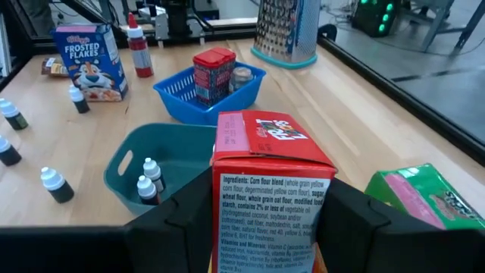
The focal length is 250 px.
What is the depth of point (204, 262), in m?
0.080
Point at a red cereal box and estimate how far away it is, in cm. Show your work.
Position in the image: (270, 174)
Edge pixels: (212, 191), (325, 193)
Apparent size = sqrt((325 - 212)^2 + (193 - 191)^2) = 113 px
Real size ≈ 3.8 cm
Distance = focal length * real size / apparent size = 250 * 3.8 / 113 = 8.4 cm
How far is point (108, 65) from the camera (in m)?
0.397
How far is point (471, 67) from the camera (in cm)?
256.4
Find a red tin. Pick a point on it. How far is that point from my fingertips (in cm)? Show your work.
Where the fingertips would meet: pixel (265, 177), depth ≈ 10.9 cm
Red tin: pixel (214, 72), depth ≈ 38.3 cm
Forward = object depth - fingertip depth = 38.3 - 10.9 = 27.4 cm
Right of the fingertips ≈ -5.3 cm
Down from the fingertips ≈ -11.7 cm
Distance = sqrt(forward^2 + right^2 + down^2) = sqrt(27.4^2 + (-5.3)^2 + (-11.7)^2) = 30.3 cm
